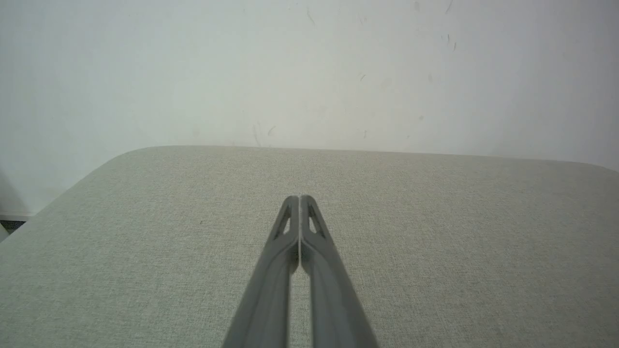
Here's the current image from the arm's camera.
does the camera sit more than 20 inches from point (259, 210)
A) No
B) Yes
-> A
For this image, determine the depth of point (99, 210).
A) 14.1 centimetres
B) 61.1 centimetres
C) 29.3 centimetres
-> C
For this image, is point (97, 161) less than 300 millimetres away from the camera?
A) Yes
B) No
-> B
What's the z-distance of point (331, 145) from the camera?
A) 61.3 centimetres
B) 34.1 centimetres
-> A
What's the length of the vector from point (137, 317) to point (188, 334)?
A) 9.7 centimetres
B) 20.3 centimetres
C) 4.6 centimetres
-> C
